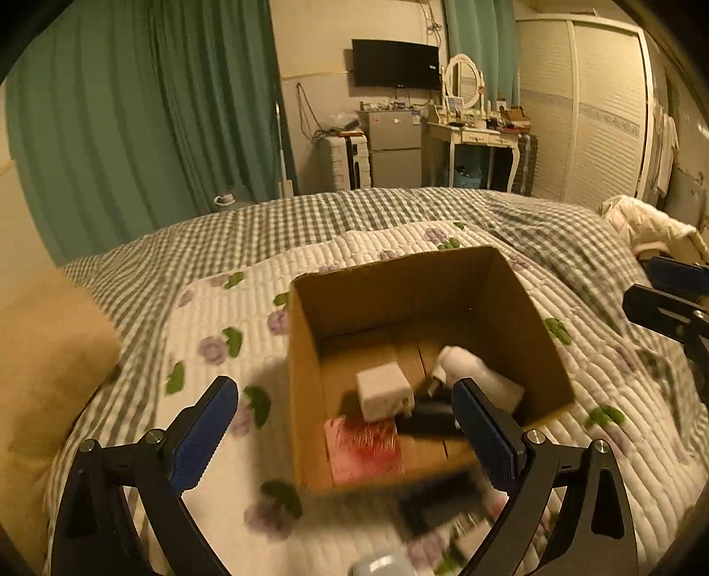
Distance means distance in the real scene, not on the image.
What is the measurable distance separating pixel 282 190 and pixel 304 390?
216.4cm

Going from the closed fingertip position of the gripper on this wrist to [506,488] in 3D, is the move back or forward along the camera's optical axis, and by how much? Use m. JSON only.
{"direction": "back", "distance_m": 0.074}

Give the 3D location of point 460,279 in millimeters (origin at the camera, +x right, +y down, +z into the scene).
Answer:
(134, -28, 292)

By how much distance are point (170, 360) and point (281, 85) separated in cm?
219.1

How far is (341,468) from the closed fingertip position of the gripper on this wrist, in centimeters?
16.3

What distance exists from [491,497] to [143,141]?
82.27 inches

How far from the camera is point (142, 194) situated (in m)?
1.181

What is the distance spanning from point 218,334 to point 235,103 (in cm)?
212.9

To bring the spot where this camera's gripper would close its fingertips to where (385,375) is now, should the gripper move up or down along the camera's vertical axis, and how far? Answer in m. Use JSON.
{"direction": "down", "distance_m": 0.037}

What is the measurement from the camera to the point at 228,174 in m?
1.971

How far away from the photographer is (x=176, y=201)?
1.644 meters

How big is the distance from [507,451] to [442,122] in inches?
91.66

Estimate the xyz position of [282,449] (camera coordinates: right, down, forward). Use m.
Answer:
(-0.063, 0.151, 0.250)

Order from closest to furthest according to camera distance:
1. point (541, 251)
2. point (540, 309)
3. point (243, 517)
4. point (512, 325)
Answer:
point (243, 517) < point (512, 325) < point (540, 309) < point (541, 251)

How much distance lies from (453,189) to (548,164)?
2147 mm

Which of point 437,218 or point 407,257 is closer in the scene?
point 407,257

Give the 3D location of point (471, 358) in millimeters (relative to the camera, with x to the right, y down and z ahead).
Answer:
(130, 56, 253)

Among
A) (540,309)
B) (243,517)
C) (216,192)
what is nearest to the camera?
(243,517)

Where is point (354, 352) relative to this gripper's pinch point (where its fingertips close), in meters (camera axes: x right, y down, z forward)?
(0.013, 0.024, 0.189)

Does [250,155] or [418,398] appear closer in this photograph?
[418,398]

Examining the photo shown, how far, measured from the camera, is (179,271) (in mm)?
422

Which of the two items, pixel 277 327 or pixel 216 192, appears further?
pixel 216 192

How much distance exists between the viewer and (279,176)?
2050mm

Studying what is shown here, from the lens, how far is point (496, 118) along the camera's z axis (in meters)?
1.680

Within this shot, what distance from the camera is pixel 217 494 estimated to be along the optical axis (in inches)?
7.41

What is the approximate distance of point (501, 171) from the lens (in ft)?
6.609

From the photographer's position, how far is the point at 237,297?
396 mm
